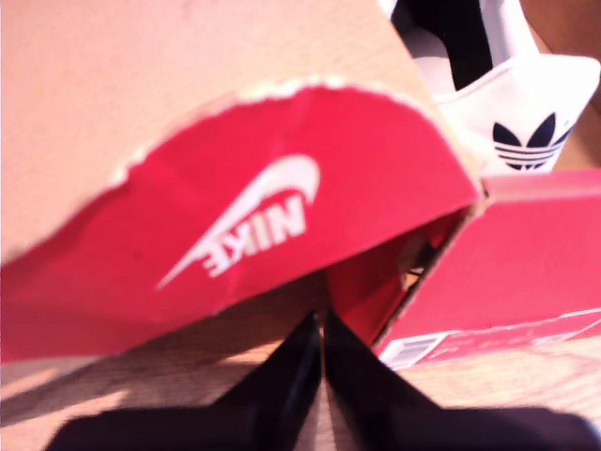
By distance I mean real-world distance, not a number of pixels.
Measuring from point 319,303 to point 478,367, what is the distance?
0.069 m

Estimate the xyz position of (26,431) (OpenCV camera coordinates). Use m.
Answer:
(-0.095, 0.066, 0.142)

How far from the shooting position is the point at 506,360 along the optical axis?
175 mm

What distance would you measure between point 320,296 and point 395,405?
0.351ft

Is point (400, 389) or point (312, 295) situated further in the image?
point (312, 295)

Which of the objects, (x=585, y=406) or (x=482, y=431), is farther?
(x=585, y=406)

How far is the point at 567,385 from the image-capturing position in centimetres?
17.3

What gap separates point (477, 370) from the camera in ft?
0.562

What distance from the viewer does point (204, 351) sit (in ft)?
0.542

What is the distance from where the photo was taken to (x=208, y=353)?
165 millimetres

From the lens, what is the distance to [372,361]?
0.097 m

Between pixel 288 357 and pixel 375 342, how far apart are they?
0.036 metres

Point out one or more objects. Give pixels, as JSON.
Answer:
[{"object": "dark trefoil logo", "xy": [508, 136]}]

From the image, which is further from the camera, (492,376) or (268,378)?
(492,376)

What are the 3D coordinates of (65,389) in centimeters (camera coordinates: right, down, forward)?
(-8.7, 5.5, 15.1)

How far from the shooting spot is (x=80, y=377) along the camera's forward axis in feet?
0.505

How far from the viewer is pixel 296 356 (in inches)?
3.92

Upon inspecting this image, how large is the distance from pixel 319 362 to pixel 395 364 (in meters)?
0.052
